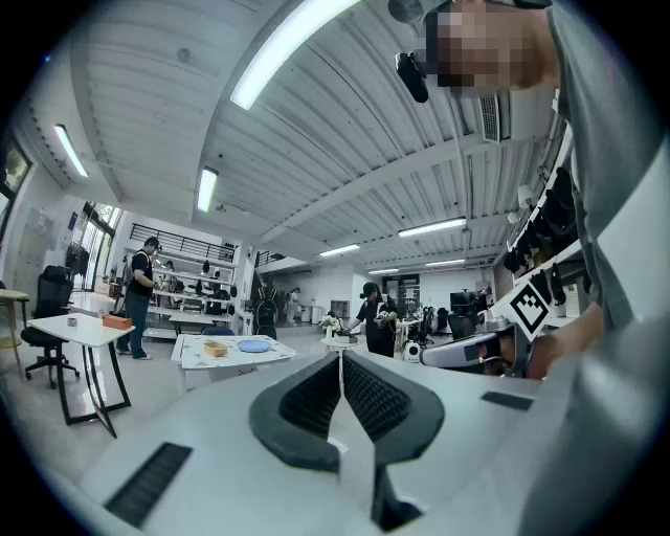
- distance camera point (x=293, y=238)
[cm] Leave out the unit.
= 424.5
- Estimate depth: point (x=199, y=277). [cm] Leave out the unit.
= 266.2
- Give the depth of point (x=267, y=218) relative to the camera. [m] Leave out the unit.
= 3.258
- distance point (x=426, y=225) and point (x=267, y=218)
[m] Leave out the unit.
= 3.218
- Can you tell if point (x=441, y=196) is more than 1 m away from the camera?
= yes
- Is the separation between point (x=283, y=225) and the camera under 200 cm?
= no
